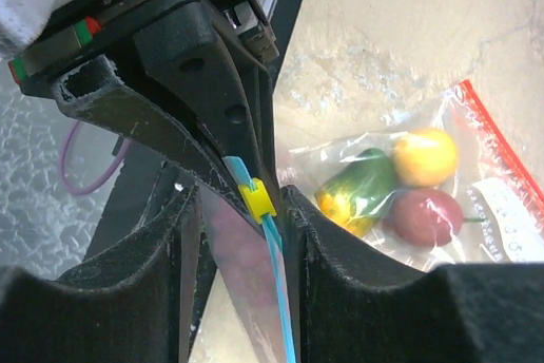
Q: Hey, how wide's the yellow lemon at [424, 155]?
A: 6 cm
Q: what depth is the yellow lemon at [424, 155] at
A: 41 cm
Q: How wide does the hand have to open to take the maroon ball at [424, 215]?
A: 6 cm
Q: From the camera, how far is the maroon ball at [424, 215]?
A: 39 cm
